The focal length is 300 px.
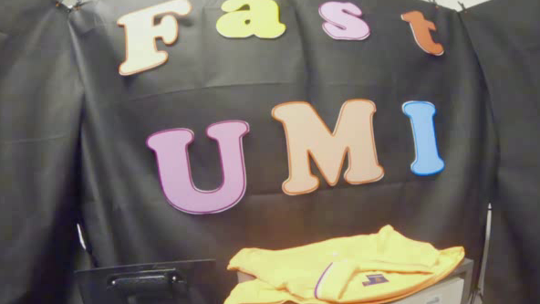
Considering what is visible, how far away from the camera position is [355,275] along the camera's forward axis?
0.383 meters

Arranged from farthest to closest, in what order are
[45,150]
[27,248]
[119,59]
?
[119,59]
[45,150]
[27,248]

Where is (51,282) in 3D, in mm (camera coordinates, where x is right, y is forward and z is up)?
(-538, 514, -324)

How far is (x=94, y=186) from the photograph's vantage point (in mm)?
748

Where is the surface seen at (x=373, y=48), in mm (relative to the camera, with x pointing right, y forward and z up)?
(351, 950, 430)

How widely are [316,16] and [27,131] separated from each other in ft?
3.118

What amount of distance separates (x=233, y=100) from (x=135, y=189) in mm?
417

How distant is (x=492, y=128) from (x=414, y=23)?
1.877 feet

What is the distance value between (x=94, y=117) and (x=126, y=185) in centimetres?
26.2

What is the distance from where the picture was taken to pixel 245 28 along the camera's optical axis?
895mm

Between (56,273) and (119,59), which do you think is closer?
(56,273)

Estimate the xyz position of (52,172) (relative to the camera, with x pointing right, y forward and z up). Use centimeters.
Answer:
(-55.0, 61.7, -2.3)

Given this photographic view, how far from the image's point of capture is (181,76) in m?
0.845

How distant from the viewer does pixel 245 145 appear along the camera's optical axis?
0.852 meters

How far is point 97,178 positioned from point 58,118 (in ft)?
0.777

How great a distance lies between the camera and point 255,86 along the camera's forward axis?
2.842 ft

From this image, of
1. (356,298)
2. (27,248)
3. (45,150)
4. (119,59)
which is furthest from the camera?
(119,59)

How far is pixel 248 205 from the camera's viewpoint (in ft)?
2.810

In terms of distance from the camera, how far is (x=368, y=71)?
0.930 meters

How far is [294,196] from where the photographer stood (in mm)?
861

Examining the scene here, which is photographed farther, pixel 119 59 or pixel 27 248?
pixel 119 59

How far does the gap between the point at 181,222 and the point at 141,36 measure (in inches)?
27.30

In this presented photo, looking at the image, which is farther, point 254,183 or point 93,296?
point 254,183
